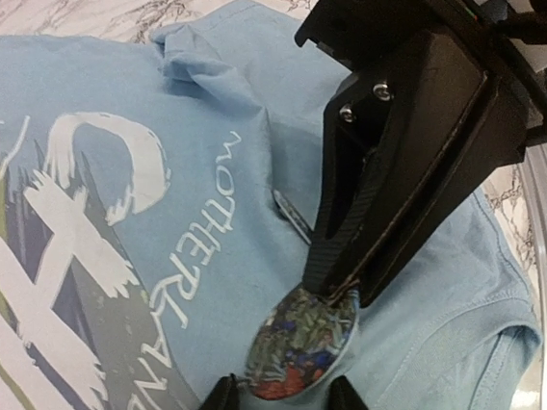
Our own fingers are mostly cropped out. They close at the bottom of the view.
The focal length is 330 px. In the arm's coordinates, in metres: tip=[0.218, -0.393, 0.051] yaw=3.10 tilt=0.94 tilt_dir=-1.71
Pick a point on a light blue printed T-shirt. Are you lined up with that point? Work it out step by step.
Light blue printed T-shirt: at (134, 253)
Spot straight below the gripper: (283, 391)
Error right in the picture ~ -0.064 m
Error up in the picture ~ 0.057 m
Picture right, in the arm's axes = (cos(yaw), sin(yaw)) = (cos(3.10), sin(3.10)) = (-0.999, 0.042)
Picture up, in the arm's axes = (-sin(yaw), cos(yaw)) = (-0.042, -0.999)
Move = error right * picture right + error up * picture up = -0.064 * (-0.999, 0.042) + 0.057 * (-0.042, -0.999) = (0.062, -0.060) m
Goal = tip + move = (0.218, -0.393) + (0.062, -0.060) = (0.280, -0.453) m
Distance to move = sqrt(0.062**2 + (-0.060)**2) = 0.086 m
Lined up (within 0.02 m)? 0.086 >= 0.02, so no
